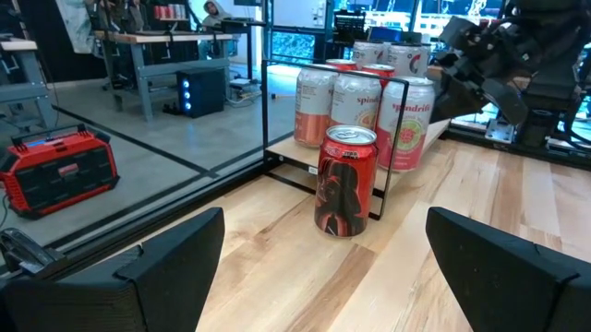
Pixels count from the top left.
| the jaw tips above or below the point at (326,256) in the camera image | above |
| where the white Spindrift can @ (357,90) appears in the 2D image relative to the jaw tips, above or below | above |
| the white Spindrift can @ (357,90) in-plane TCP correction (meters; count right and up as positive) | [+0.065, +0.017] |
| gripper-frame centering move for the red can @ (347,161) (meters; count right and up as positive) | [+0.039, -0.043] |
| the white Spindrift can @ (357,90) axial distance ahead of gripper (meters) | 0.299 |
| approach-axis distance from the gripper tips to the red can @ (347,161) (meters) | 0.192 |
